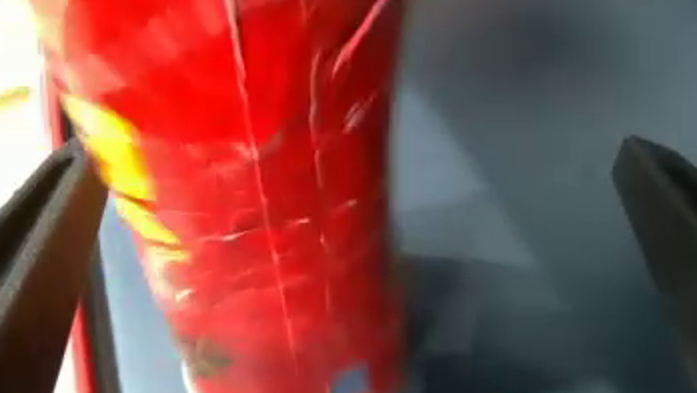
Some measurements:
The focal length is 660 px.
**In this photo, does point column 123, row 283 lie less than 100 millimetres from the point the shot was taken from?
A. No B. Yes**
A

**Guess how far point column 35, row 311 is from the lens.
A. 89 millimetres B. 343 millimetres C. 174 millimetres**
A

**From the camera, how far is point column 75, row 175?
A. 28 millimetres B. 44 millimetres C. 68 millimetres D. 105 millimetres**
D

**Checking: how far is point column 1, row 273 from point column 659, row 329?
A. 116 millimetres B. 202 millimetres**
B

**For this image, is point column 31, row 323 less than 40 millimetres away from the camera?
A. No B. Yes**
A

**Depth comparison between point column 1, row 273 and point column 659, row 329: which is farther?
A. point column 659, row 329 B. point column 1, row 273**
A

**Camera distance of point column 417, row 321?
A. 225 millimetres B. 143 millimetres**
A

